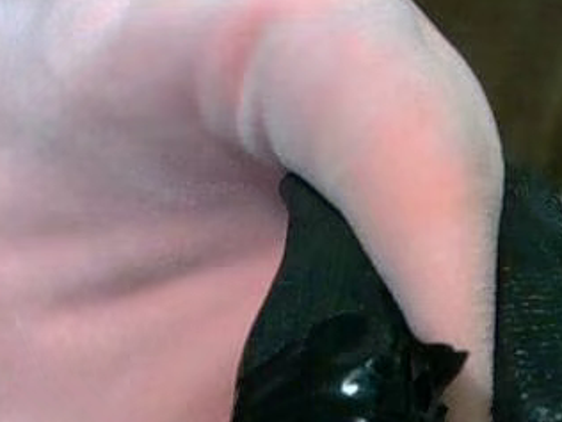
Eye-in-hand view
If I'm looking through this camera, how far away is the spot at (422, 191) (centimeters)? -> 6.2 centimeters.
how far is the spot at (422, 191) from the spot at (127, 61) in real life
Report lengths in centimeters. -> They're about 5.3 centimeters apart.
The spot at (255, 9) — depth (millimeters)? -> 81 millimeters from the camera.
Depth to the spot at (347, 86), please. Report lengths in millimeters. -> Looks like 67 millimeters.
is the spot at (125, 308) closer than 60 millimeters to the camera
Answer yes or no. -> No
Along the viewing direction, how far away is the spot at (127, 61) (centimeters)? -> About 9.9 centimeters from the camera.
